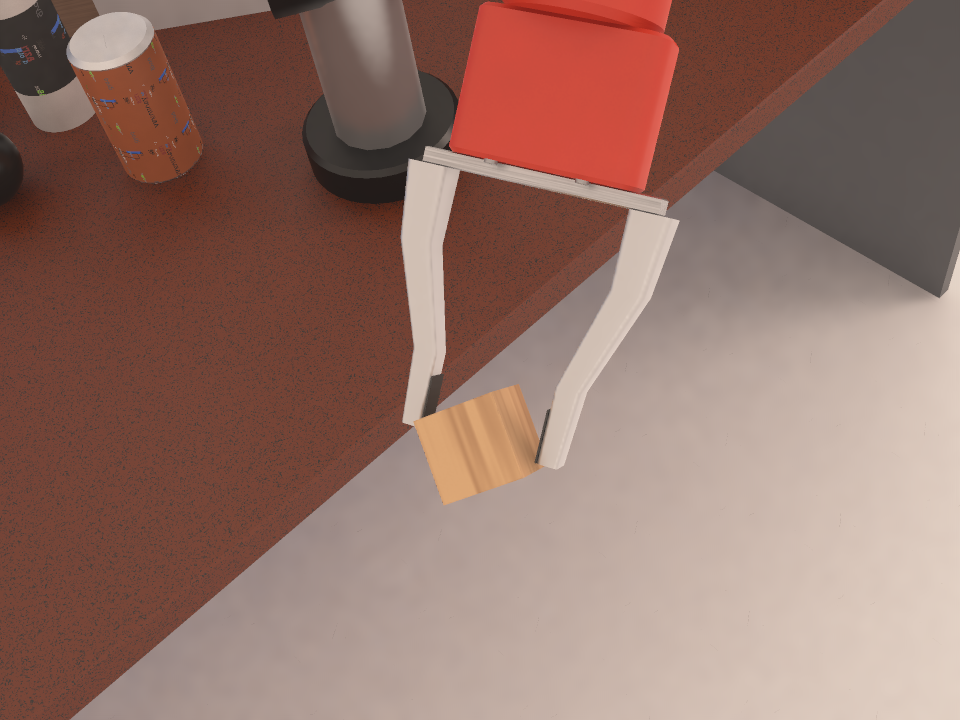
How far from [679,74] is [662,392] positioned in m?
0.621

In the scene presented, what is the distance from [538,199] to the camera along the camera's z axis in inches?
34.25

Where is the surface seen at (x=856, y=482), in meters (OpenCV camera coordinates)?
(0.444, 0.145, 1.375)

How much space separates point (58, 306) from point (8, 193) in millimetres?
119

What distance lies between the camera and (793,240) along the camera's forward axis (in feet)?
5.274

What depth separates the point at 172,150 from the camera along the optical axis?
912 millimetres

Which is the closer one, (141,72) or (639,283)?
(639,283)

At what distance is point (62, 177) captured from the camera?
0.956 m

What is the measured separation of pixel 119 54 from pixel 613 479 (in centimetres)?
80.5

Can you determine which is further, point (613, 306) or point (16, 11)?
point (16, 11)

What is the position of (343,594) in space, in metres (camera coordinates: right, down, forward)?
(-0.161, 0.277, 1.375)

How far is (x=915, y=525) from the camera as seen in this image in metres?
1.333

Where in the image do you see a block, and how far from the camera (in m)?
(479, 444), 0.413 m

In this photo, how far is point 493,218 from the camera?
0.864m

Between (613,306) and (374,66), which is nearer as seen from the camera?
(613,306)

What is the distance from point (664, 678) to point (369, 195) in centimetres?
67.2

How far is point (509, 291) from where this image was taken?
82.0cm

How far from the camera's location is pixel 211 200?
91.6 centimetres
